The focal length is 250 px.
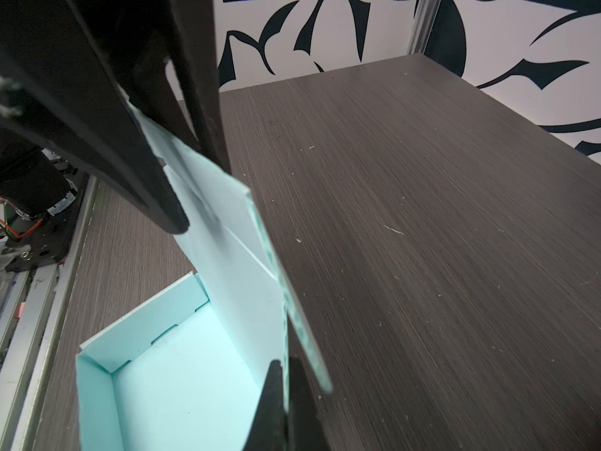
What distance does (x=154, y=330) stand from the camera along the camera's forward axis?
0.22 metres

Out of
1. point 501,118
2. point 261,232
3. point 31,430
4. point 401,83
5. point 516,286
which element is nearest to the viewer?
point 261,232

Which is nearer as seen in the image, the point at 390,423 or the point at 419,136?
the point at 390,423

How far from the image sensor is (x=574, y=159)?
39.3 centimetres

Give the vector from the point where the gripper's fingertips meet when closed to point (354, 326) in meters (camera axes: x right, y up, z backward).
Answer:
(0.057, -0.039, -0.151)

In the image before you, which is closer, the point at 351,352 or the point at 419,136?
the point at 351,352

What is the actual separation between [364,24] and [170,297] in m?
0.69

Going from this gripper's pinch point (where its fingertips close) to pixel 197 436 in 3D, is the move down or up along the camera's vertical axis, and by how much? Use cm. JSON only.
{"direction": "down", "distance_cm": 9.9}

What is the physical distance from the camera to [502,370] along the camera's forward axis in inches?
8.85

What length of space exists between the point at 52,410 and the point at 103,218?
0.690ft

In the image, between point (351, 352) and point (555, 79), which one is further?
point (555, 79)

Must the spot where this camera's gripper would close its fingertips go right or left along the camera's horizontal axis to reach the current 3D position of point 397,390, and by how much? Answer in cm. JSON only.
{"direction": "right", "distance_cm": 8.7}

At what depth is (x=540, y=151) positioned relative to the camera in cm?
40.5

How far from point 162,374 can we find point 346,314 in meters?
0.17

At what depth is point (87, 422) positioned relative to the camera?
0.16 m

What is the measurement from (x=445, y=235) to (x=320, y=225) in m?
0.15

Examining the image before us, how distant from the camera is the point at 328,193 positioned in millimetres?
352

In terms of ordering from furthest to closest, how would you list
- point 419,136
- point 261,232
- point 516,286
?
1. point 419,136
2. point 516,286
3. point 261,232

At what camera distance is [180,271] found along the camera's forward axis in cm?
27.9

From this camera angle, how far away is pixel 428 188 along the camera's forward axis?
0.36m

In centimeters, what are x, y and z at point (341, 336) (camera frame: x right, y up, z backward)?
(3.7, -9.8, -23.9)

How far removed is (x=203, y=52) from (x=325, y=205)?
261 mm

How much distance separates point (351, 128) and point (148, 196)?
0.42 m

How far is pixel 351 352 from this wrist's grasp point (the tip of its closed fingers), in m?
0.16

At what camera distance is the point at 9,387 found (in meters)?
0.21

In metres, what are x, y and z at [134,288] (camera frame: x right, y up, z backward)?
(-0.184, -0.065, -0.267)

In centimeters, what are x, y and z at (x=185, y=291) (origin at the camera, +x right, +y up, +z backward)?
(-10.8, -5.8, -22.9)
